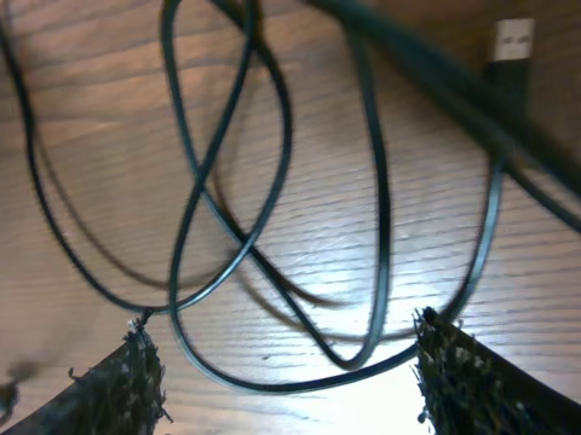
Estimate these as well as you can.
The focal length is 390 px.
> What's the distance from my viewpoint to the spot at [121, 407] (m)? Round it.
0.08 meters from the camera.
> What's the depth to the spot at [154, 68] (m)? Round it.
Approximately 0.19 meters.
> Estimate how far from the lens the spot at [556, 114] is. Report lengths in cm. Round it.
About 15 centimeters from the camera.
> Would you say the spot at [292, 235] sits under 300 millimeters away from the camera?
yes
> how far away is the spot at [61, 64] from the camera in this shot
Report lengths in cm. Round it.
Looks like 21 centimeters.
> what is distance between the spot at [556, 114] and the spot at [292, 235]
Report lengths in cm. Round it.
~11 centimeters
